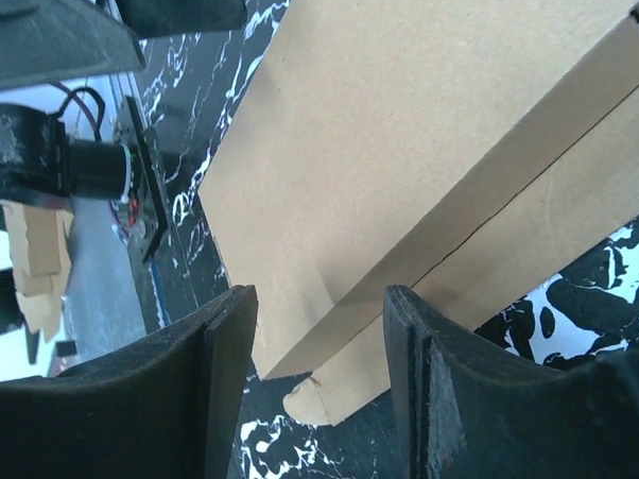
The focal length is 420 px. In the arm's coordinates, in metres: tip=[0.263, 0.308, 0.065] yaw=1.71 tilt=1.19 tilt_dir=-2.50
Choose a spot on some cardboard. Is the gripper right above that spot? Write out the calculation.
Cardboard: at (621, 167)
Where the gripper would land: (349, 290)
Offset right in the image ≈ 0.084 m
Offset up in the image ≈ 0.038 m
Image right, in the arm's axes = (cos(yaw), sin(yaw)) = (cos(1.71), sin(1.71)) = (-0.139, 0.990)
Image up, in the arm's axes = (-sin(yaw), cos(yaw)) = (-0.990, -0.139)
Move = offset right × image right + offset up × image up = 0.084 × (-0.139, 0.990) + 0.038 × (-0.990, -0.139) = (-0.049, 0.078) m
Goal = tip + move = (0.263, 0.308) + (-0.049, 0.078) = (0.214, 0.386) m
Length of the move = √((-0.049)² + 0.078²) = 0.092 m
Lined up (within 0.02 m)? 0.092 ≥ 0.02, so no
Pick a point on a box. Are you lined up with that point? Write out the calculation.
Box: at (401, 108)
Where the gripper would land: (349, 290)
Offset right in the image ≈ 0.029 m
Offset up in the image ≈ 0.063 m
Image right, in the arm's axes = (cos(yaw), sin(yaw)) = (cos(1.71), sin(1.71)) = (-0.139, 0.990)
Image up, in the arm's axes = (-sin(yaw), cos(yaw)) = (-0.990, -0.139)
Move = offset right × image right + offset up × image up = 0.029 × (-0.139, 0.990) + 0.063 × (-0.990, -0.139) = (-0.066, 0.020) m
Goal = tip + move = (0.263, 0.308) + (-0.066, 0.020) = (0.197, 0.328) m
Length of the move = √((-0.066)² + 0.020²) = 0.069 m
Lined up (within 0.02 m)? 0.069 ≥ 0.02, so no
